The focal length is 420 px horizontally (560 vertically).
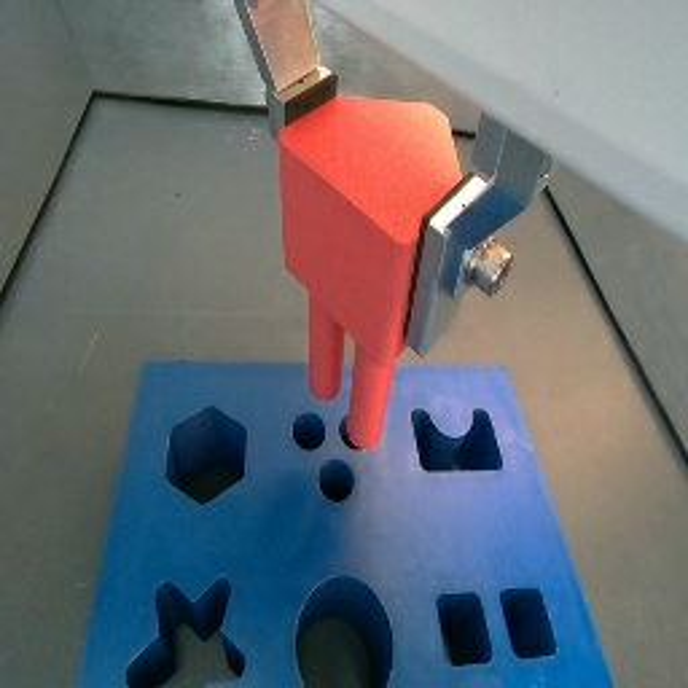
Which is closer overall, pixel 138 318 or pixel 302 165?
pixel 302 165

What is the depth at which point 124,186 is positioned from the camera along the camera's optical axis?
0.40 meters

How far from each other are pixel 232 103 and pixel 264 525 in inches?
16.07

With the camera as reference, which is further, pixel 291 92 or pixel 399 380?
pixel 399 380

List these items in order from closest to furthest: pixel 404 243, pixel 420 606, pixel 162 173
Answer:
pixel 404 243 → pixel 420 606 → pixel 162 173

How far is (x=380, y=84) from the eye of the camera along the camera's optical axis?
0.52m

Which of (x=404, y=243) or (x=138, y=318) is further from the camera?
(x=138, y=318)

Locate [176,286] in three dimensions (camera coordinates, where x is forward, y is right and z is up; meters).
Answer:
(0.344, -0.131, 0.037)

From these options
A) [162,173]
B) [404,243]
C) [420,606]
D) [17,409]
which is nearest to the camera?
[404,243]

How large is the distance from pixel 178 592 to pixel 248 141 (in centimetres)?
38.2

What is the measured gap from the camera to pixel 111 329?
1.027 ft

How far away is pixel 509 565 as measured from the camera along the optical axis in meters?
0.21

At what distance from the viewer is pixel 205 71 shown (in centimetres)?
48.3

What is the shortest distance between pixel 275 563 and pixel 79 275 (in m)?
0.26

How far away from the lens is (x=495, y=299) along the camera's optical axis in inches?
15.41

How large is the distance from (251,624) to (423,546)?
3.40 inches

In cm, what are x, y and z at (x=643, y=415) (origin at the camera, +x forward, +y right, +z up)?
(34.2, 25.3, -4.2)

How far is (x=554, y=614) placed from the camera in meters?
0.20

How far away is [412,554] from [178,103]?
0.46 metres

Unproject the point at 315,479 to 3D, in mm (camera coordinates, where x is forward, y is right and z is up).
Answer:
(220, -11, -52)

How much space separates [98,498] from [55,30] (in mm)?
400

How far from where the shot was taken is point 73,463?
0.846 ft

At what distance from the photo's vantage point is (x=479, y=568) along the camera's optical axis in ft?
0.68
